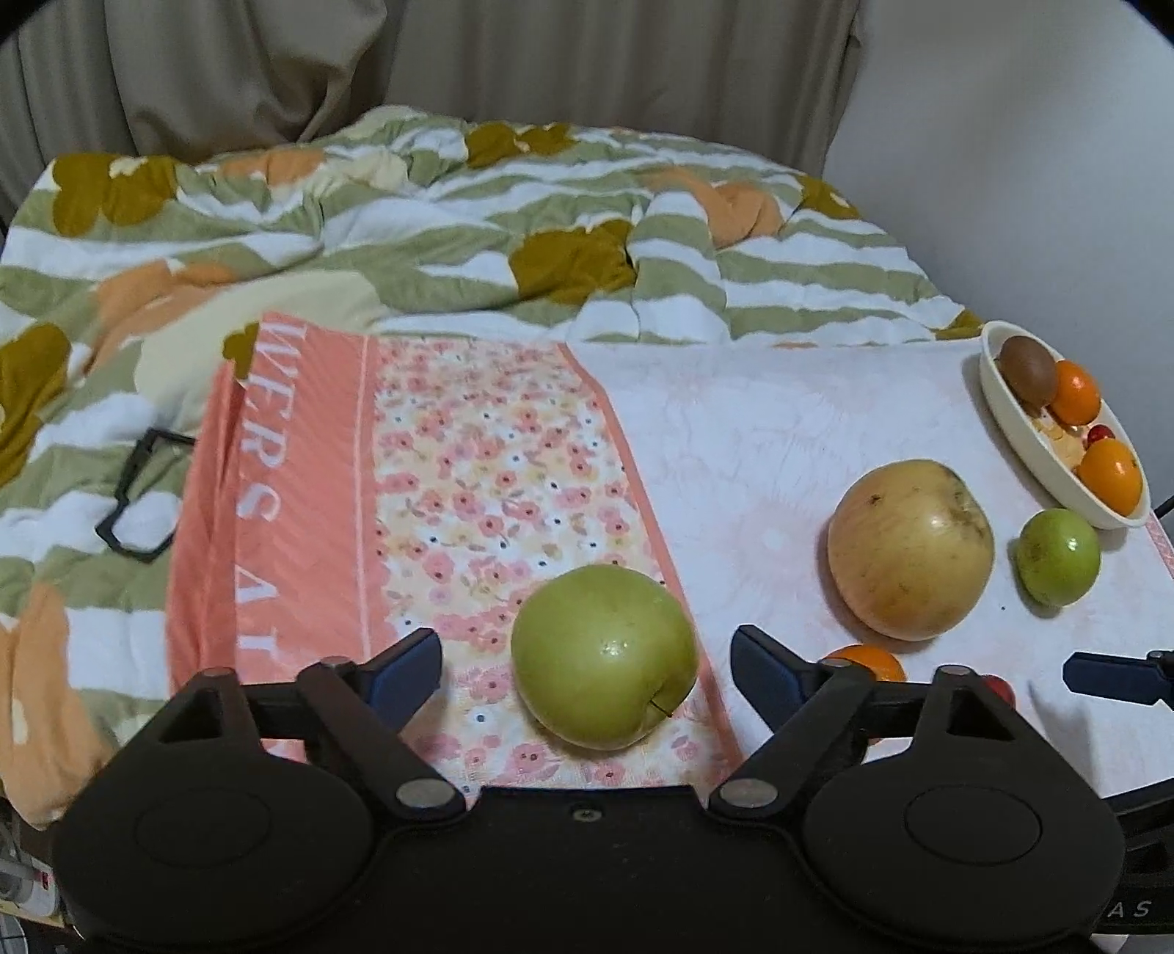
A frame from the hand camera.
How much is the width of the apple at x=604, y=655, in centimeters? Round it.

I'd put it at 5 centimeters.

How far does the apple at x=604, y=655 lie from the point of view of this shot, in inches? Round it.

Depth: 5 inches.

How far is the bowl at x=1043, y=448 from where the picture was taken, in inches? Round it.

Around 10 inches.

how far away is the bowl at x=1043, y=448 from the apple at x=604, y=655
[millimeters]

About 306 millimeters apart.

